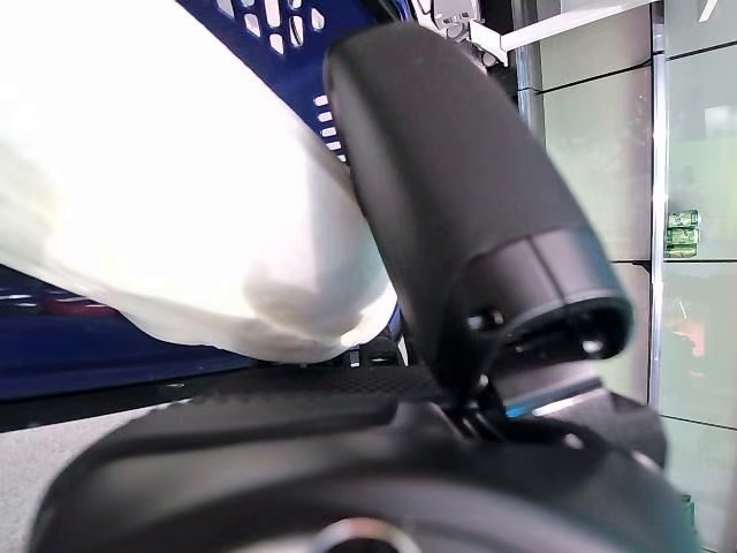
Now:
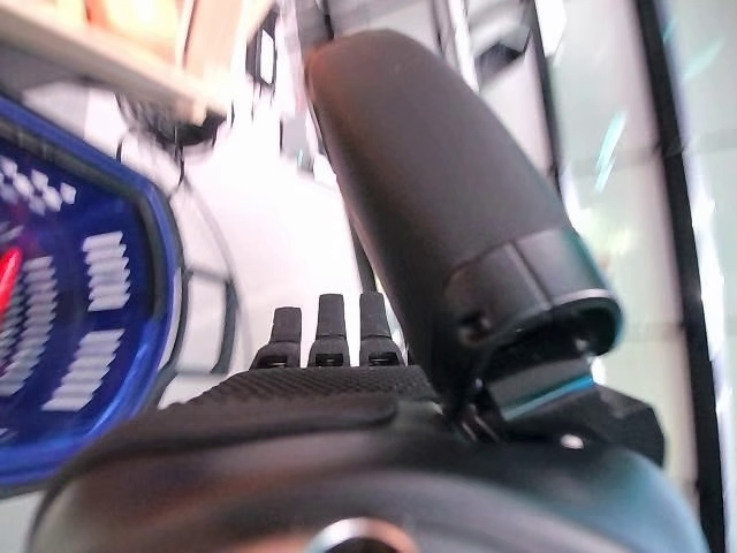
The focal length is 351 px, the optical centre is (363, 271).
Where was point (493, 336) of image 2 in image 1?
on the gripper
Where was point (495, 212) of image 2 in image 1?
moved
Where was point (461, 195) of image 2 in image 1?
moved
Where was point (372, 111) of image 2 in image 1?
moved
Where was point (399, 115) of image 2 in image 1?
moved
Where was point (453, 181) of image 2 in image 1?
moved
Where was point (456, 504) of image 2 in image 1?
on the gripper
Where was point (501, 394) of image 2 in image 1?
on the gripper
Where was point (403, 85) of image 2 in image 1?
moved
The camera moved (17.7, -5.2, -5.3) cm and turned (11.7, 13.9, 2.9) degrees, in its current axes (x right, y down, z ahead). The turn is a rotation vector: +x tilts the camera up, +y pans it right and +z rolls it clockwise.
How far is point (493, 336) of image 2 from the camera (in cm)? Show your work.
Match in image 1: it moves with the camera, so can't triangulate
Estimated depth ≈ 5.4 cm
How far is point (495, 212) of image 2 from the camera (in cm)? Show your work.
Match in image 1: it moved, so can't triangulate
Estimated depth ≈ 5.9 cm
